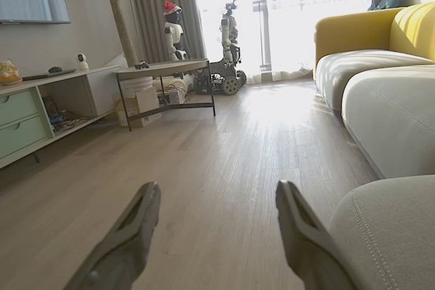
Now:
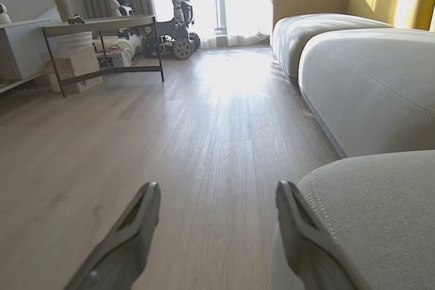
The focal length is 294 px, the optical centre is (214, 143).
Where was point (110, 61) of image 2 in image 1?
[167, 98]
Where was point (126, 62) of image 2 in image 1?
[181, 99]
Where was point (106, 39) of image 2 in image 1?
[164, 79]
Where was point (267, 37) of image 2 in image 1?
[310, 72]
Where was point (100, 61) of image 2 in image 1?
[159, 98]
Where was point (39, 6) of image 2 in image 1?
[109, 54]
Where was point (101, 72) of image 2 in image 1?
[161, 109]
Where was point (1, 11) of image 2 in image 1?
[81, 60]
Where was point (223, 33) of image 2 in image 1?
[268, 70]
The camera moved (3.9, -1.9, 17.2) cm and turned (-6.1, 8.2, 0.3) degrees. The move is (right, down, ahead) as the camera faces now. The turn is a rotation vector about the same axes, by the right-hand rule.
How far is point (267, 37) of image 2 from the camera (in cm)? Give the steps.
In image 1: (310, 72)
Lens distortion: small
With the camera's turn undone = (310, 72) rotated by (6.1, -8.2, -0.3) degrees = (267, 41)
Parallax in y = 41 - 37 = 4 px, too small to triangulate
Depth ≈ 352.5 cm
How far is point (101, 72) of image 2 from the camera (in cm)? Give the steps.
In image 1: (161, 109)
Lens distortion: small
With the camera's turn undone = (161, 109) rotated by (6.1, -8.2, -0.3) degrees = (114, 75)
Parallax in x = 114 - 101 = 13 px
Pixels from centre = 114 - 214 = -100 px
Depth = (focal length · move right - pixels from centre · move ahead) / parallax = (294 · 3.9 - (-100) · 17.2) / 13 = (1146.6 - (-1720)) / 13 = 2866.6 / 13 = 220.5 cm
